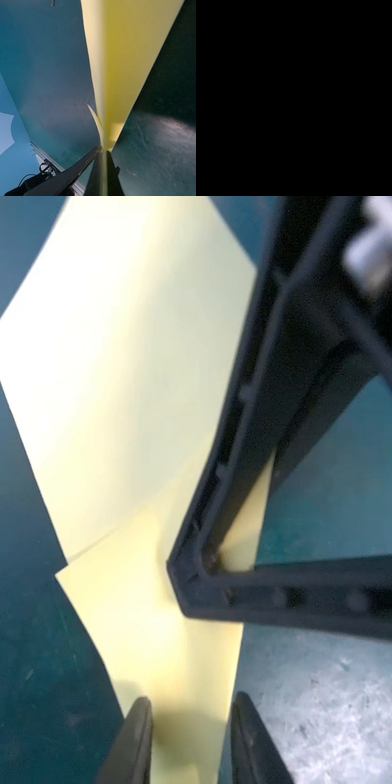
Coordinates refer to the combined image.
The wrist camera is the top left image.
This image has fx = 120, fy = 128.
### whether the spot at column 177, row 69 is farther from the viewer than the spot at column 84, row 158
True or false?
false

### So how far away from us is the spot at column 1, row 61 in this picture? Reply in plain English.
The range from the camera to the spot at column 1, row 61 is 45.5 cm.

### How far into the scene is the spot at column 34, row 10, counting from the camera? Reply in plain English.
The z-distance from the camera to the spot at column 34, row 10 is 17.0 cm.

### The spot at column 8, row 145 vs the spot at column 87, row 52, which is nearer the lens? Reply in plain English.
Between the spot at column 8, row 145 and the spot at column 87, row 52, the one more in the foreground is the spot at column 87, row 52.

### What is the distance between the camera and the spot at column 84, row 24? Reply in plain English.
The z-distance from the camera to the spot at column 84, row 24 is 11.4 cm.

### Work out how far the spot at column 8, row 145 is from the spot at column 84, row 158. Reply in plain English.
The actual distance between the spot at column 8, row 145 and the spot at column 84, row 158 is close to 67.8 cm.

